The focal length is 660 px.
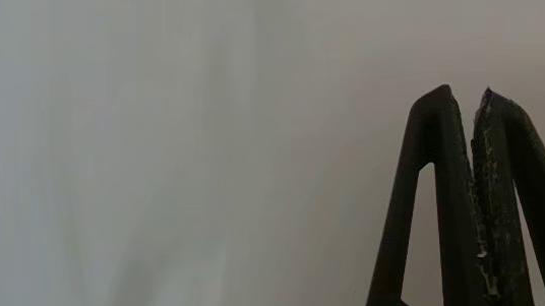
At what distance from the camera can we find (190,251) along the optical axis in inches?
9.01

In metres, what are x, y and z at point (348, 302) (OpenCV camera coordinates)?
(0.022, 0.044, 0.191)

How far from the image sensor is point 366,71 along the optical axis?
190 millimetres

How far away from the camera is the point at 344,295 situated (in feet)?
0.630

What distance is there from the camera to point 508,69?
0.582ft

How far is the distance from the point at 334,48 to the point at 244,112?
4.0 cm

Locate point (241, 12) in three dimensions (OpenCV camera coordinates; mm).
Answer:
(-10, -47, 229)

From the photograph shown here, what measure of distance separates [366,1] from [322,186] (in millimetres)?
56

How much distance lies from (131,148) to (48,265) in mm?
48

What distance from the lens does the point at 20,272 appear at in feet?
0.797

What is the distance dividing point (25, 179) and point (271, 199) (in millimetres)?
88

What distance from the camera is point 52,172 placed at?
0.241 metres

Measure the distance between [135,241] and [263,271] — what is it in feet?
0.160

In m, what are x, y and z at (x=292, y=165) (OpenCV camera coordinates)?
(0.007, 0.004, 0.203)

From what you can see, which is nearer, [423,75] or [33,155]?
[423,75]

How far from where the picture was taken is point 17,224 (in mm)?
243

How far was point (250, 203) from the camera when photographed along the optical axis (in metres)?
0.214

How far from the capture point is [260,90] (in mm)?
215

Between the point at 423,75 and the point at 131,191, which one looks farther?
the point at 131,191

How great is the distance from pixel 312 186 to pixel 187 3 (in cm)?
8.4

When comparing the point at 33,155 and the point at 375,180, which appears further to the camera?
the point at 33,155
